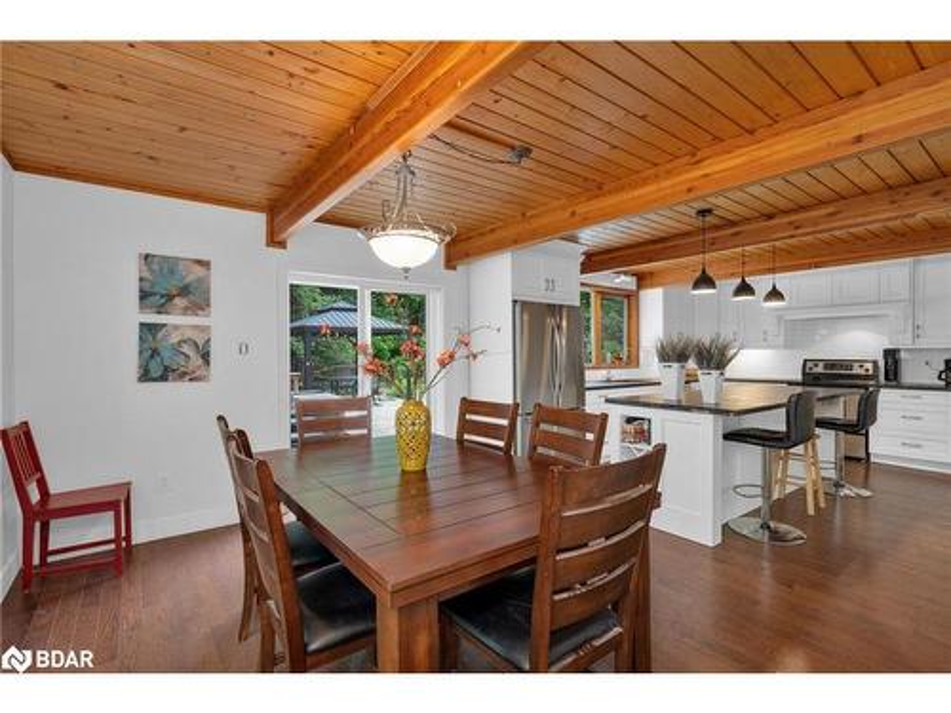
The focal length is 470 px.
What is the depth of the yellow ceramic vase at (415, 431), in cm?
200.4
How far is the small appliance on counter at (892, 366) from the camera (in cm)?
539.5
